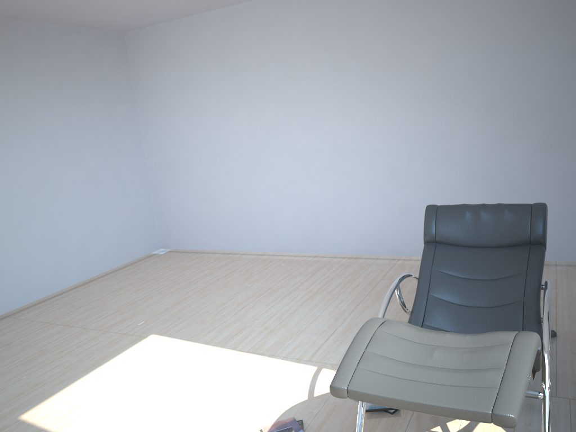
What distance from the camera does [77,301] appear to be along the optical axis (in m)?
5.24

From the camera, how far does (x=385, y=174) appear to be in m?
5.26

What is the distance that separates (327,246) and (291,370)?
101 inches

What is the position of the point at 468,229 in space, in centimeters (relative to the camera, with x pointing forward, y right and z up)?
(320, 116, -9)

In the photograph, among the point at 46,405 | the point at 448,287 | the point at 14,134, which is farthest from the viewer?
the point at 14,134

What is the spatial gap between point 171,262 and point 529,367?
5.18 metres

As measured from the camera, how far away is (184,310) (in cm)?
463

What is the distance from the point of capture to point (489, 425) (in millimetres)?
2541

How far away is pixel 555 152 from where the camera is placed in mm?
4485

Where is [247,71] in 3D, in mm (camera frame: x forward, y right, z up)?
(5737, -463, 1666)

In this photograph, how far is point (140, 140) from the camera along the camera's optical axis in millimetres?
6661

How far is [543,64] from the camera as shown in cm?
437

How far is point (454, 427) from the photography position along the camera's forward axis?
256 cm

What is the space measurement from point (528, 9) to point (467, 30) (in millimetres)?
517

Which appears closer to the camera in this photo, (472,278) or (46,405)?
(472,278)

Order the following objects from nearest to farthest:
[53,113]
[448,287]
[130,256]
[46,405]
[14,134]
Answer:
1. [448,287]
2. [46,405]
3. [14,134]
4. [53,113]
5. [130,256]

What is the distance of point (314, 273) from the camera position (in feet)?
17.3

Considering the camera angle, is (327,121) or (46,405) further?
(327,121)

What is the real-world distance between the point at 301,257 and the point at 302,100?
1815 millimetres

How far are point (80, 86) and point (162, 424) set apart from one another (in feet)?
14.3

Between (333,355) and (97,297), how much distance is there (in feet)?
9.86

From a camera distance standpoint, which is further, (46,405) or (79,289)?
(79,289)

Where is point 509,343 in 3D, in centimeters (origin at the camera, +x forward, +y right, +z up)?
(191, 85, -49)
